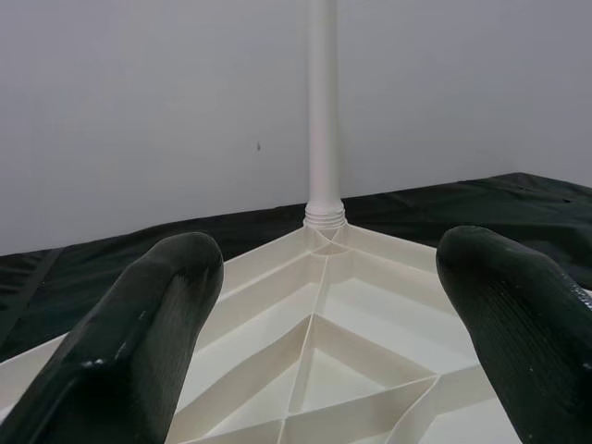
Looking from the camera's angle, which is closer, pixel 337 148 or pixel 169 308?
pixel 169 308

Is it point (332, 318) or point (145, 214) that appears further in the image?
point (145, 214)

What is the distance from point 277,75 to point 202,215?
24.4cm

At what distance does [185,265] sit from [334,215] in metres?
0.385

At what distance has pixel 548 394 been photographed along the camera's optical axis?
6.3 cm

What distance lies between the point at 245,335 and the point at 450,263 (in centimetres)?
23.5

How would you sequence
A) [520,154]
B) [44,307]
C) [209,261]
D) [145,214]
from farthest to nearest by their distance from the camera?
[520,154] > [145,214] > [44,307] > [209,261]

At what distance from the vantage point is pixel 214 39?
20.04 inches

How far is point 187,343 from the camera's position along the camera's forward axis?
80 millimetres

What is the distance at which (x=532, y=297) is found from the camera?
0.066 m

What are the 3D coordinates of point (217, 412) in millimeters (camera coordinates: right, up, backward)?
(-51, -116, -227)

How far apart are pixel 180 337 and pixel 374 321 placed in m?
0.267

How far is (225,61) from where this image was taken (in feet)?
1.719

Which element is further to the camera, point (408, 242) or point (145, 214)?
point (145, 214)

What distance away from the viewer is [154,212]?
0.563 meters

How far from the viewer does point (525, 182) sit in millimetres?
782

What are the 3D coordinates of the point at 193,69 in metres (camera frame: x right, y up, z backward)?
(-0.149, 0.212, -0.513)

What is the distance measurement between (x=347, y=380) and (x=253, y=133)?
1.364ft

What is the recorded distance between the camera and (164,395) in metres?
0.068

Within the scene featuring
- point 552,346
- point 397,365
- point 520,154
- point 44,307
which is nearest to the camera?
point 552,346

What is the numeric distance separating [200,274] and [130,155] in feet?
1.643

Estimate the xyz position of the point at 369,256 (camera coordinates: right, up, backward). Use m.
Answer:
(0.071, -0.035, -0.390)

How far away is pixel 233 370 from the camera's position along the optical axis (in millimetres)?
238
